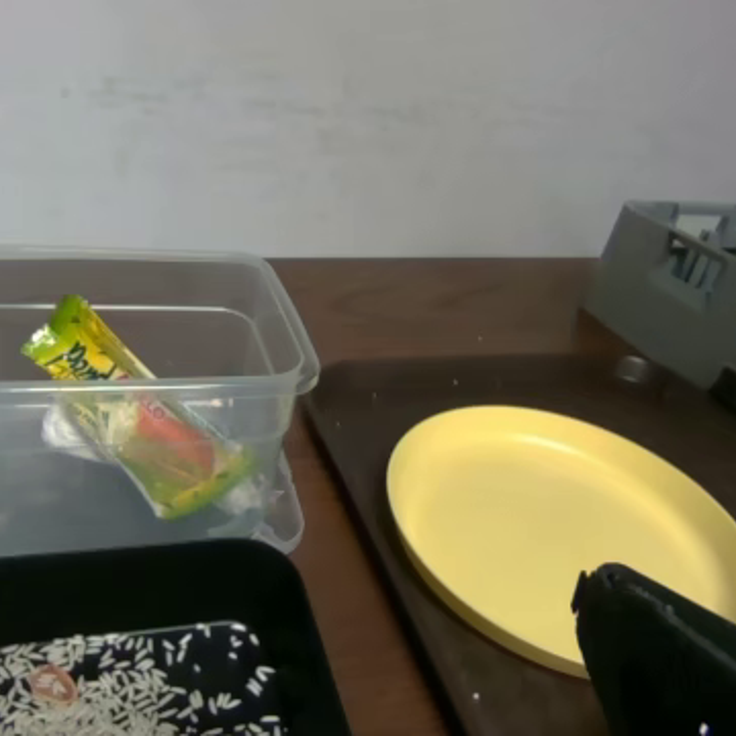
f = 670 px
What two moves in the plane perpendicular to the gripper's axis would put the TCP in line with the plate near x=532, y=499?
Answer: right: 14.0 centimeters and down: 15.5 centimeters
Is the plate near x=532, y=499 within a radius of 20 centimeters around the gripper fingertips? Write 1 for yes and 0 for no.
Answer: 0
